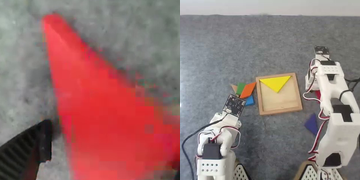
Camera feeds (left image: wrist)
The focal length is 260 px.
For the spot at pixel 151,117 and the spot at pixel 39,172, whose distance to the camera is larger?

Comparing the spot at pixel 39,172 and the spot at pixel 151,117, the more distant object is the spot at pixel 39,172.

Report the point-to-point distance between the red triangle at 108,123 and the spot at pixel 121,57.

Going straight from the red triangle at 108,123 to the spot at pixel 121,57 covers 2.7 cm.

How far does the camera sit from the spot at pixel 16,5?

The distance from the camera to the spot at pixel 16,5 is 9.6 cm.

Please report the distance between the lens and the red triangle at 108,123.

From the viewpoint of this photo, the red triangle at 108,123 is 10.7 cm away.

